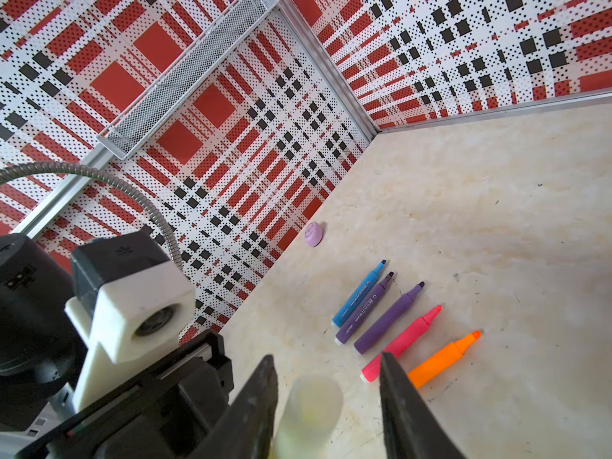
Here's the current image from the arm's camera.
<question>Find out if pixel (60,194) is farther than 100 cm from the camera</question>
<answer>no</answer>
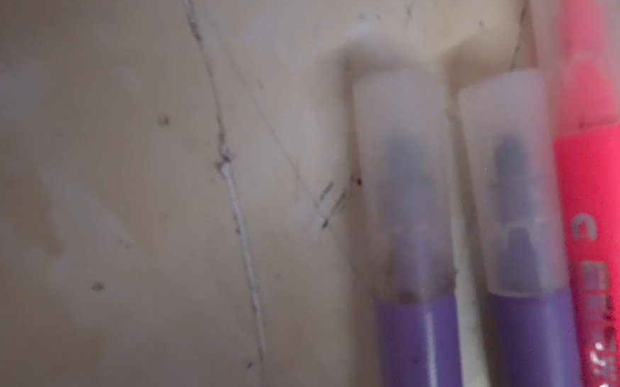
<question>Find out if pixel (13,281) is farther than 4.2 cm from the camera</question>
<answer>yes</answer>
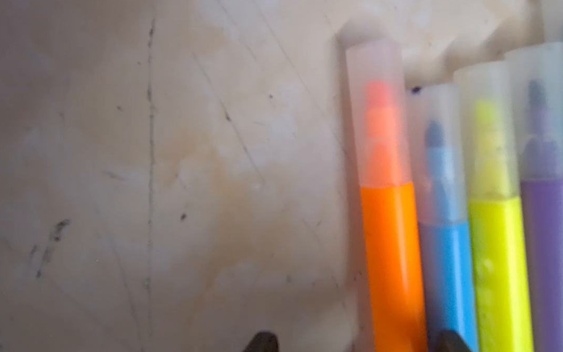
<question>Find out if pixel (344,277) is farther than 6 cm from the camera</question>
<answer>yes</answer>
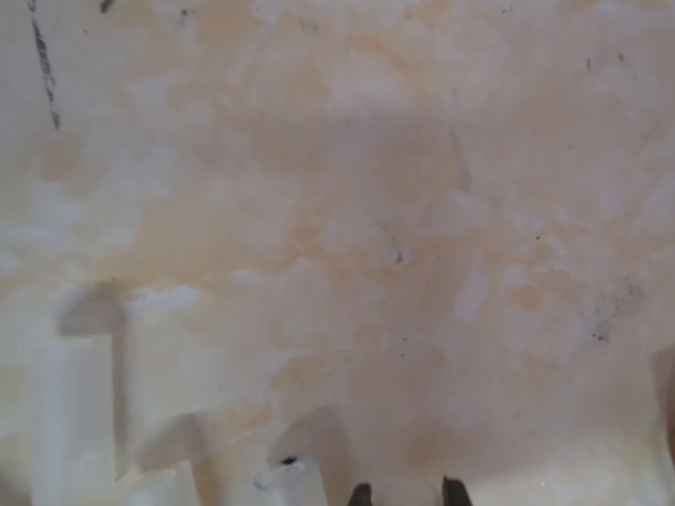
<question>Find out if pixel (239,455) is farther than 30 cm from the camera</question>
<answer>no</answer>
